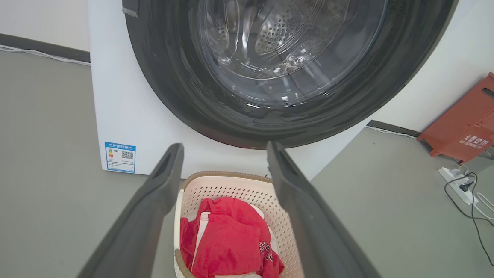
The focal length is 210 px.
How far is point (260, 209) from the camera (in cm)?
57.2
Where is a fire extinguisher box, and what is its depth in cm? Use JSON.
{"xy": [456, 139], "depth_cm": 129.2}
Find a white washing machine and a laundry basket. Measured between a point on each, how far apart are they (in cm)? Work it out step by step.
White washing machine: at (247, 58), depth ≈ 43.7 cm
Laundry basket: at (210, 184), depth ≈ 52.5 cm
Offset in the image plane ≈ 29.7 cm
Depth offset = 52.5 - 43.7 = 8.8 cm
Distance = √(offset in the image plane² + depth offset²) = √(29.7² + 8.8²) = 31.0 cm
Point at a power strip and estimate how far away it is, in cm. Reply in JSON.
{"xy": [448, 173], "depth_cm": 121.7}
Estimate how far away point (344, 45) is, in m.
0.425
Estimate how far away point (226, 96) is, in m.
0.448
